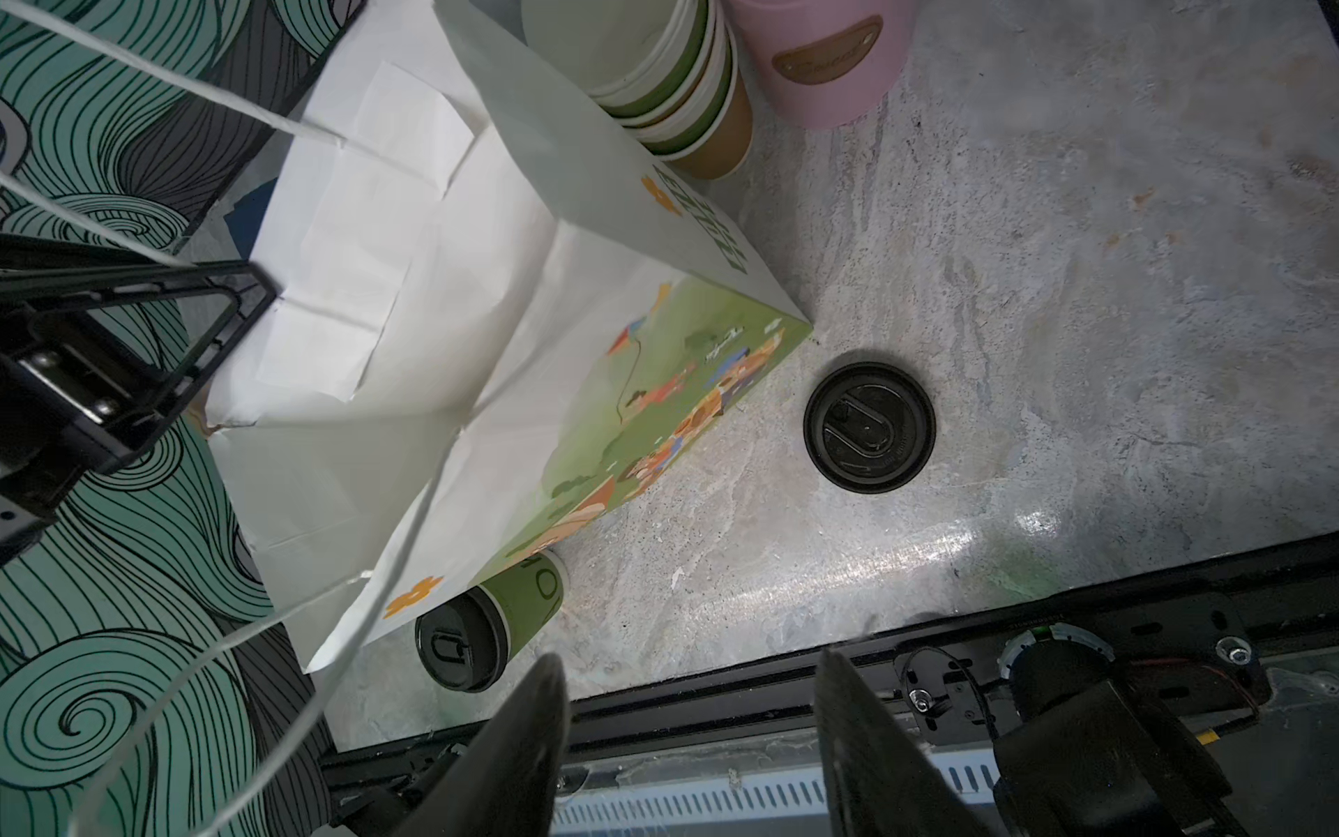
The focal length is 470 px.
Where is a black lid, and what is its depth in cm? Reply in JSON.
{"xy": [867, 413], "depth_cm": 32.7}
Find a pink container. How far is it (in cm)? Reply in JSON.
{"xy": [825, 47], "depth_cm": 25.0}
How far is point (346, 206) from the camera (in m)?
0.19
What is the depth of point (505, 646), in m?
0.38
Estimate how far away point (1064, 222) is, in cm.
29.8
